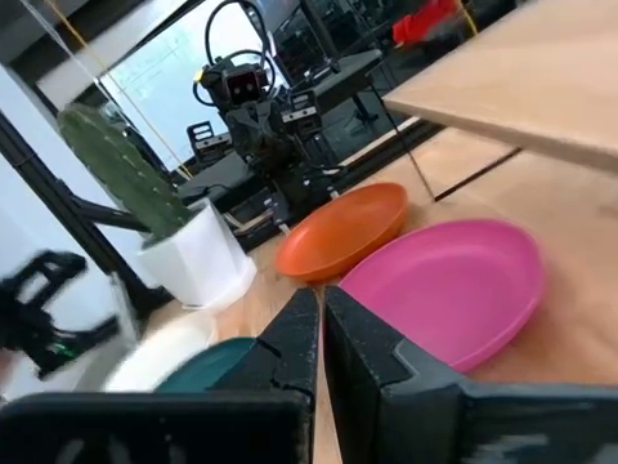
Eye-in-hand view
> How far is the dark teal plate at pixel (x=195, y=378) laterally from where the fingertips are in cm?
left 10.2
> If I'm looking through this camera, how far away is the dark teal plate at pixel (x=195, y=378) in cm? Leave out the unit.
46.2
> Which direction and how far sideways to align the fingertips with the pink plate at pixel (x=452, y=284) in cm?
right 14.5
> The pink plate at pixel (x=452, y=284) — depth in cm? Leave out the unit.
37.4
> Camera frame question: should the TCP go up or down to point at the dark teal plate at pixel (x=195, y=378)?
down
